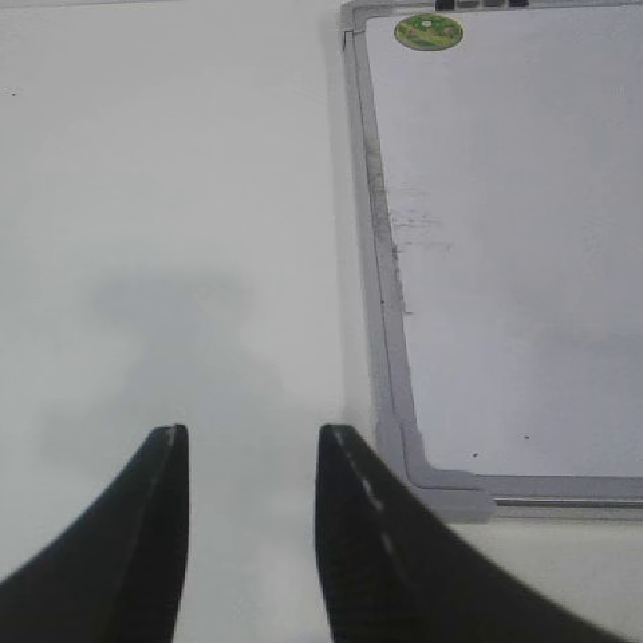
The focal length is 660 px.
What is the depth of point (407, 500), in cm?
9.1
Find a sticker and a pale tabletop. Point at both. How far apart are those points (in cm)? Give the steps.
Sticker: at (427, 30), depth ≈ 55.3 cm
Pale tabletop: at (81, 201), depth ≈ 47.0 cm
Difference in the image plane ≈ 31.1 cm
Depth difference = 55.3 - 47.0 = 8.3 cm
Total distance = √(difference in the image plane² + depth difference²) = √(31.1² + 8.3²) = 32.2 cm
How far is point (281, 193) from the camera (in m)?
0.460
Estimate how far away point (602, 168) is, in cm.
43.7
